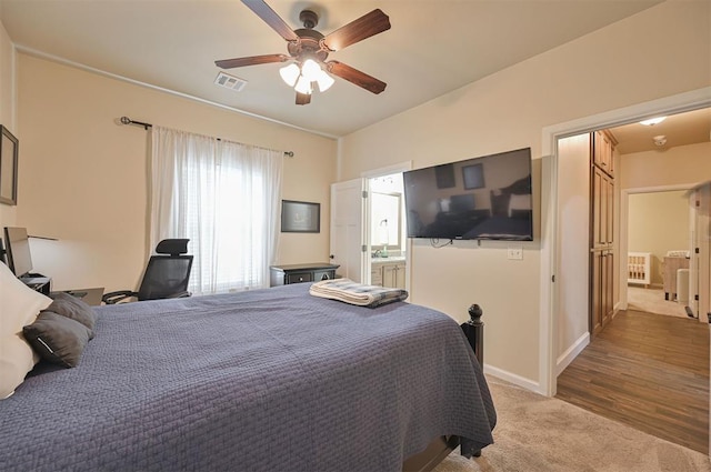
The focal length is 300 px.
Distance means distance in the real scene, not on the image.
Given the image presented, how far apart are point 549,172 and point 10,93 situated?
14.5ft

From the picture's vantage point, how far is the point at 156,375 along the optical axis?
3.02 ft

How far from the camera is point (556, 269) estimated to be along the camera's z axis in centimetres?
249

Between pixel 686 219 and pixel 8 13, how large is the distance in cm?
982

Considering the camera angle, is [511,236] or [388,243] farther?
[388,243]

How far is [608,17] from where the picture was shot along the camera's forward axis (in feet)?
6.65

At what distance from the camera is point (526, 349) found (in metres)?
2.57

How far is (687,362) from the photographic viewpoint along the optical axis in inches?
119

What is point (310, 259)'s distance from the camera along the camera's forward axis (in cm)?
448

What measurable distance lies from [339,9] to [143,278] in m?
2.87

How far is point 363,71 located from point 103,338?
2.69m

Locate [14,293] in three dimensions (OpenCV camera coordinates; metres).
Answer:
(-1.23, 0.21, 1.07)

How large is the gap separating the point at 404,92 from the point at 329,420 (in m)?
3.08

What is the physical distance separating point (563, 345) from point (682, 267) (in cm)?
497

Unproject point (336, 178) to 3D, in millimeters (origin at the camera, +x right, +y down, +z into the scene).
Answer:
(-311, -925, 4742)

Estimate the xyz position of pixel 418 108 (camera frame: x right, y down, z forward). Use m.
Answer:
(0.73, -1.49, 3.45)

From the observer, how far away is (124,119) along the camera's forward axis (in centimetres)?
296

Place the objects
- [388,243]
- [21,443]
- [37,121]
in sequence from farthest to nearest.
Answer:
[388,243] > [37,121] > [21,443]

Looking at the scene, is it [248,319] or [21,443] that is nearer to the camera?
[21,443]

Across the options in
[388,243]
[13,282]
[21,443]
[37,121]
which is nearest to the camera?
[21,443]

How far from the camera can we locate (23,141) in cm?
255

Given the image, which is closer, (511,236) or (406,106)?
(511,236)

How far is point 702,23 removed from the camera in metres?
1.79
